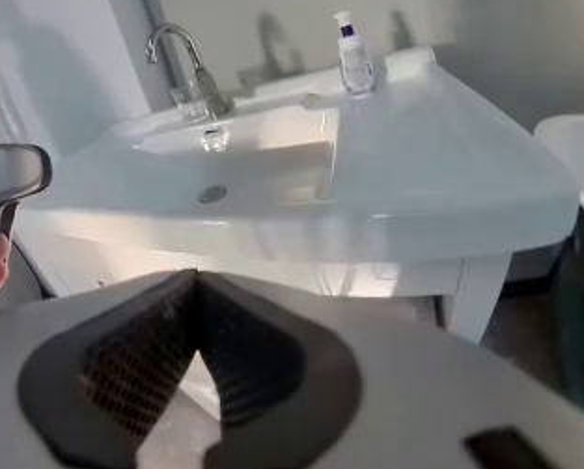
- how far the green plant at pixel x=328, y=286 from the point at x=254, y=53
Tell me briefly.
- I can't see the green plant here.
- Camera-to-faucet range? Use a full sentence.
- Looking through the camera, the faucet is about 22.0 inches away.
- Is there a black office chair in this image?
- Nope.
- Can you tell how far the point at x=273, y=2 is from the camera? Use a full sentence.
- From the lens, the point at x=273, y=2 is about 23.0 inches away.
